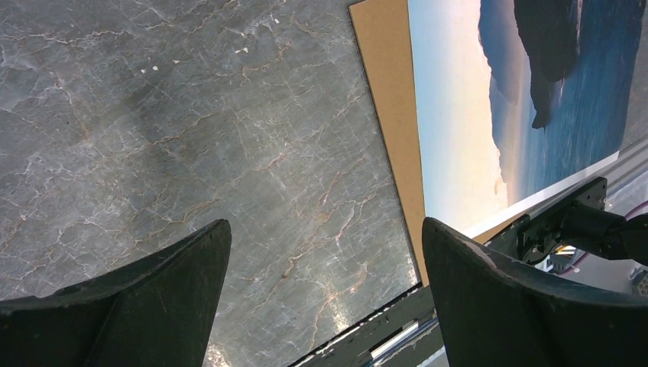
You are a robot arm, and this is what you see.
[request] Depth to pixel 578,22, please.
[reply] approximately 38.6 cm
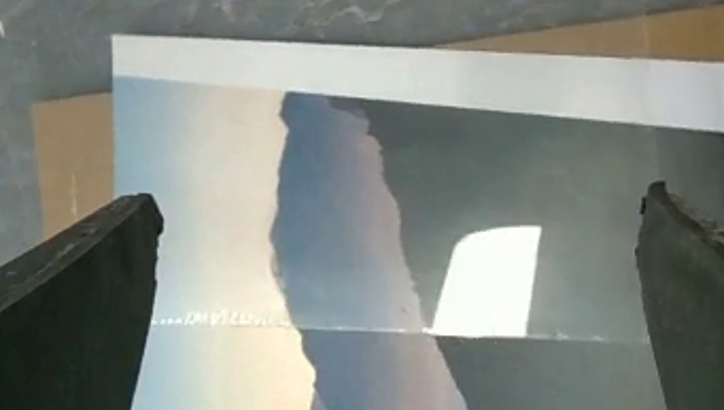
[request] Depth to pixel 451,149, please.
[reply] approximately 26.1 cm
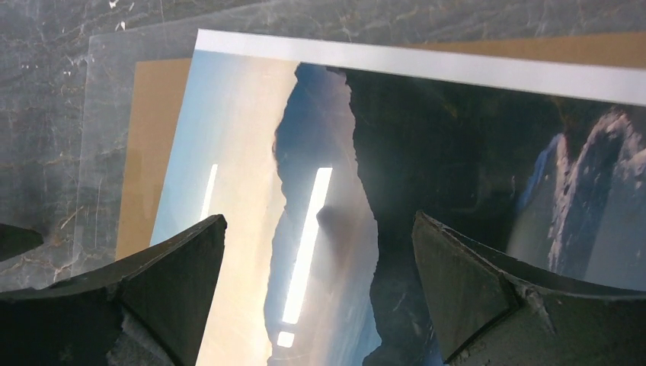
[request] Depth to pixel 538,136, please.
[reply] approximately 17.1 cm
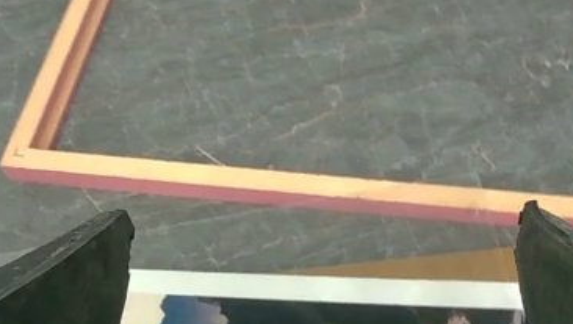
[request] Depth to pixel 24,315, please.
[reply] approximately 10.0 cm
